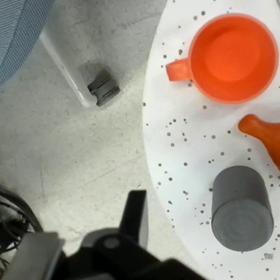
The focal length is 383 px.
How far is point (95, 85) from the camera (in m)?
0.793
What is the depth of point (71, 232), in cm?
102.2
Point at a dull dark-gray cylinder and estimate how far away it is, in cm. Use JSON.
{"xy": [242, 208], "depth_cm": 26.3}
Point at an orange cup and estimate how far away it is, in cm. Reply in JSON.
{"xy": [233, 57], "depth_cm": 28.4}
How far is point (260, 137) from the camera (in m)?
0.290
